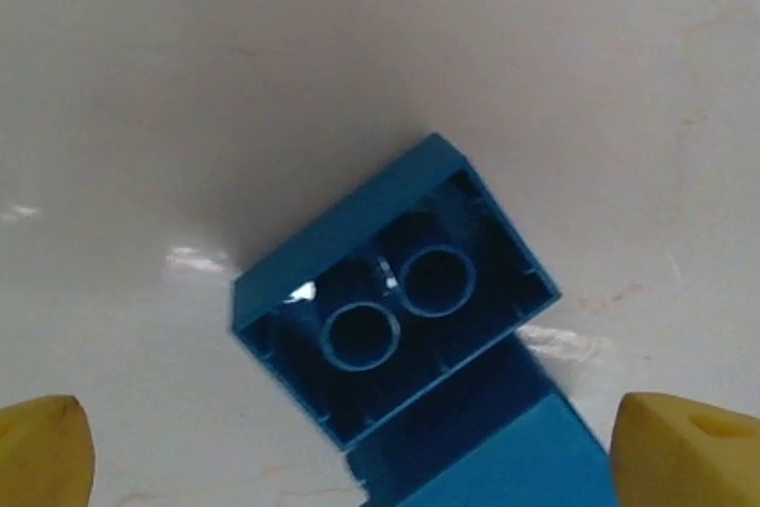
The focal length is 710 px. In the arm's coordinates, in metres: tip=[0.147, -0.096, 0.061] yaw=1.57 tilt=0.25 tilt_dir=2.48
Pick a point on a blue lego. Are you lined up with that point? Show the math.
Blue lego: pixel (383, 313)
Spot straight below the gripper: (324, 336)
Error right in the picture ≈ 0.011 m
Error up in the picture ≈ 0.003 m
Picture right, in the arm's axes = (cos(yaw), sin(yaw)) = (cos(1.57), sin(1.57)) = (0.001, 1.000)
Picture up, in the arm's axes = (-sin(yaw), cos(yaw)) = (-1.000, 0.001)
Move = error right · picture right + error up · picture up = 0.011 · (0.001, 1.000) + 0.003 · (-1.000, 0.001) = (-0.003, 0.011) m
Goal = tip + move = (0.147, -0.096) + (-0.003, 0.011) = (0.144, -0.085) m
Distance to move = √((-0.003)² + 0.011²) = 0.011 m
Lined up (within 0.02 m)? 0.011 < 0.02, so yes
